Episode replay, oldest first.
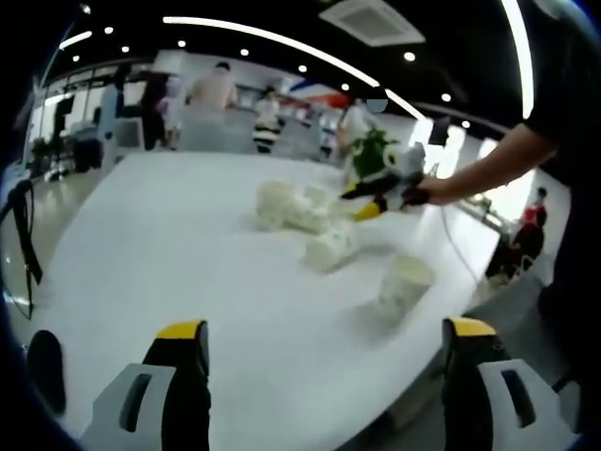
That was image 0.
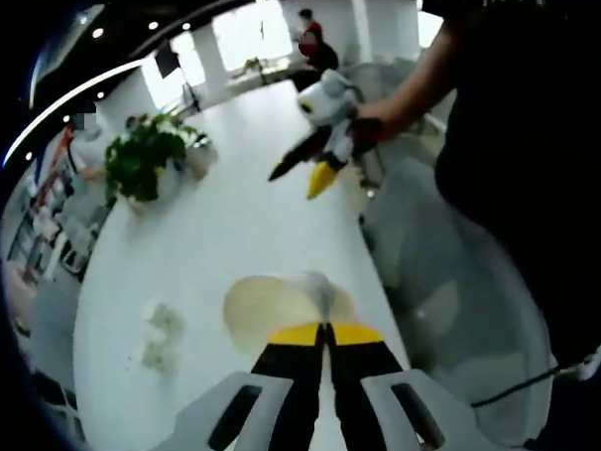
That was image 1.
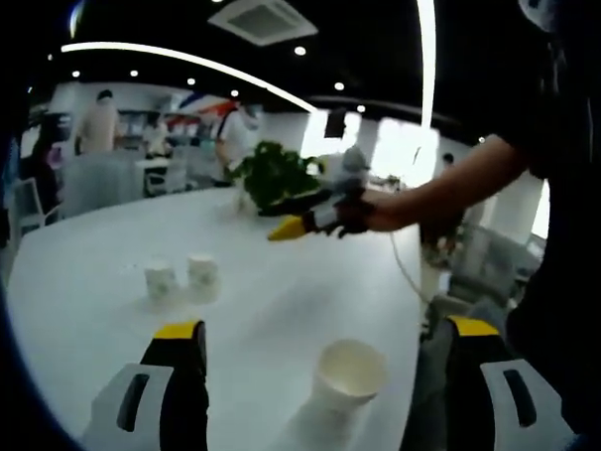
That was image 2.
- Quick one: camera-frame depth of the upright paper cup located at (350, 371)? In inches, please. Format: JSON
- {"estimate_in": 6.4}
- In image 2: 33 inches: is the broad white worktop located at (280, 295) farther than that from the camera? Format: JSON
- {"estimate": false}
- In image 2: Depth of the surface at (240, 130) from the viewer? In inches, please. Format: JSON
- {"estimate_in": 54.0}
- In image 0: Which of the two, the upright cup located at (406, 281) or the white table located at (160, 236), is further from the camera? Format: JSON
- {"estimate": "white table"}
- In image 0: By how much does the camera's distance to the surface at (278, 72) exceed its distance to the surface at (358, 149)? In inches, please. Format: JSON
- {"estimate_in": 132.9}
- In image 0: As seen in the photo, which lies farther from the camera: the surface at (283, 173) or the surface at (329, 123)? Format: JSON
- {"estimate": "surface at (329, 123)"}
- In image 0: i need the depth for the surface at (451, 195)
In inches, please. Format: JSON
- {"estimate_in": 13.5}
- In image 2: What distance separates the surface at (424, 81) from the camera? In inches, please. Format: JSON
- {"estimate_in": 82.9}
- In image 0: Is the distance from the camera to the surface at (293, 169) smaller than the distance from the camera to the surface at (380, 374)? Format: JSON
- {"estimate": false}
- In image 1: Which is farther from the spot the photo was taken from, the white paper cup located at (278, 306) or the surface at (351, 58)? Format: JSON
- {"estimate": "surface at (351, 58)"}
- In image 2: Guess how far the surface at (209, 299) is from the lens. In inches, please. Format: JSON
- {"estimate_in": 13.9}
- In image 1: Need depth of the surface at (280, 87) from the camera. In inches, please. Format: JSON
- {"estimate_in": 52.0}
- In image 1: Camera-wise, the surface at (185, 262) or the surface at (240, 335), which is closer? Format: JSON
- {"estimate": "surface at (240, 335)"}
